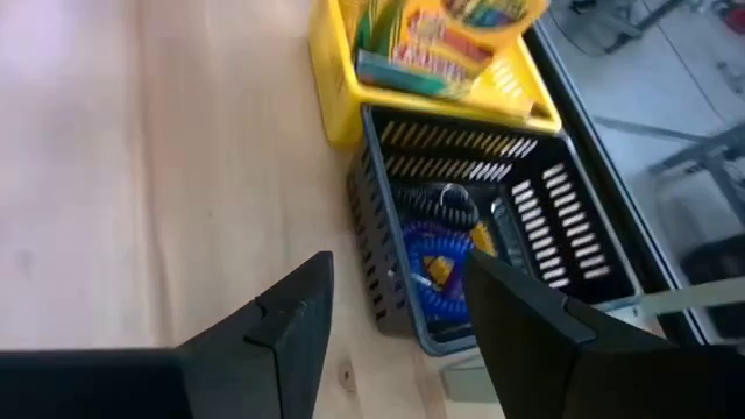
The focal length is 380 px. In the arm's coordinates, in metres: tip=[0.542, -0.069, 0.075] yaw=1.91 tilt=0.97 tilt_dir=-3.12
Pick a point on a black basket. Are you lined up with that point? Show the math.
Black basket: at (513, 167)
Spot straight below the gripper: (320, 331)
Gap right in the image ≈ 0.124 m
Gap up in the image ≈ 0.118 m
Image right, in the arm's axes = (cos(yaw), sin(yaw)) = (cos(1.91), sin(1.91)) = (-0.333, 0.943)
Image up, in the arm's axes = (-sin(yaw), cos(yaw)) = (-0.943, -0.333)
Move = gap right × image right + gap up × image up = 0.124 × (-0.333, 0.943) + 0.118 × (-0.943, -0.333) = (-0.153, 0.078) m
Goal = tip + move = (0.542, -0.069) + (-0.153, 0.078) = (0.389, 0.009) m
Distance to move = √((-0.153)² + 0.078²) = 0.172 m
Lined up (within 0.02 m)? 0.172 ≥ 0.02, so no
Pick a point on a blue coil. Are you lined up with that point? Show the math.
Blue coil: at (431, 240)
Spot straight below the gripper: (320, 331)
Gap right in the image ≈ 0.053 m
Gap up in the image ≈ 0.049 m
Image right, in the arm's axes = (cos(yaw), sin(yaw)) = (cos(1.91), sin(1.91)) = (-0.333, 0.943)
Image up, in the arm's axes = (-sin(yaw), cos(yaw)) = (-0.943, -0.333)
Move = gap right × image right + gap up × image up = 0.053 × (-0.333, 0.943) + 0.049 × (-0.943, -0.333) = (-0.064, 0.034) m
Goal = tip + move = (0.542, -0.069) + (-0.064, 0.034) = (0.478, -0.035) m
Distance to move = √((-0.064)² + 0.034²) = 0.072 m
Lined up (within 0.02 m)? 0.072 ≥ 0.02, so no
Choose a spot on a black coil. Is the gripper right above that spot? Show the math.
Black coil: at (446, 207)
Spot straight below the gripper: (320, 331)
Gap right in the image ≈ 0.073 m
Gap up in the image ≈ 0.080 m
Image right, in the arm's axes = (cos(yaw), sin(yaw)) = (cos(1.91), sin(1.91)) = (-0.333, 0.943)
Image up, in the arm's axes = (-sin(yaw), cos(yaw)) = (-0.943, -0.333)
Move = gap right × image right + gap up × image up = 0.073 × (-0.333, 0.943) + 0.080 × (-0.943, -0.333) = (-0.100, 0.042) m
Goal = tip + move = (0.542, -0.069) + (-0.100, 0.042) = (0.442, -0.027) m
Distance to move = √((-0.100)² + 0.042²) = 0.108 m
Lined up (within 0.02 m)? 0.108 ≥ 0.02, so no
